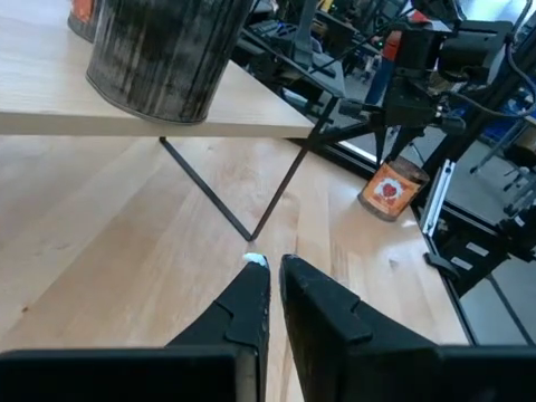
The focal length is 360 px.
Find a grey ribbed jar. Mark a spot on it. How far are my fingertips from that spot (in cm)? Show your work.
Where the fingertips would meet: pixel (271, 267), depth ≈ 11.0 cm
Grey ribbed jar: pixel (164, 40), depth ≈ 18.2 cm
Forward = object depth − fingertip depth = 18.2 − 11.0 = 7.2 cm
Right of the fingertips ≈ -4.7 cm
Down from the fingertips ≈ -10.2 cm
Straight-line distance = √(forward² + right² + down²) = √(7.2² + (-4.7)² + (-10.2)²) = 13.3 cm
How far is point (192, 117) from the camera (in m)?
0.219
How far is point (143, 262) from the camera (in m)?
0.312
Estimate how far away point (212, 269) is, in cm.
34.1
